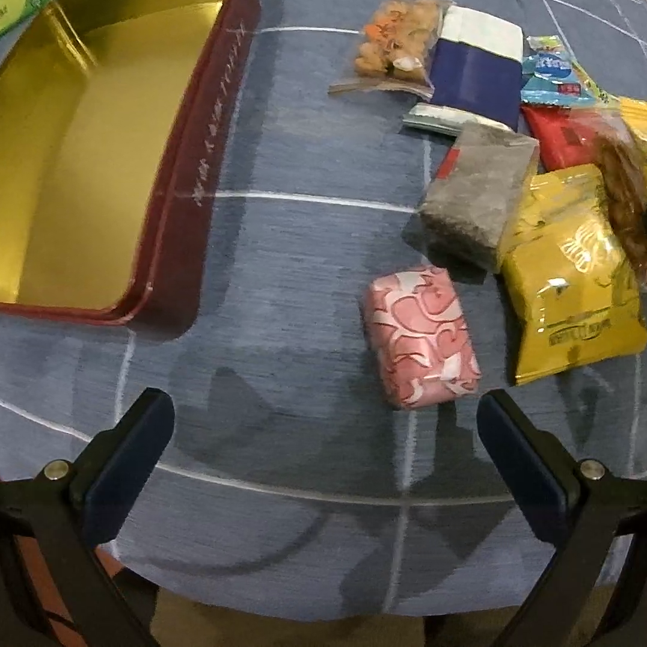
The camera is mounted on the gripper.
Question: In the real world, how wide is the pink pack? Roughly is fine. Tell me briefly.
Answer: The pink pack is roughly 34 millimetres across.

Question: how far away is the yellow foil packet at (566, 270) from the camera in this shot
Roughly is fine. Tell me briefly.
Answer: The range from the camera to the yellow foil packet at (566, 270) is 129 millimetres.

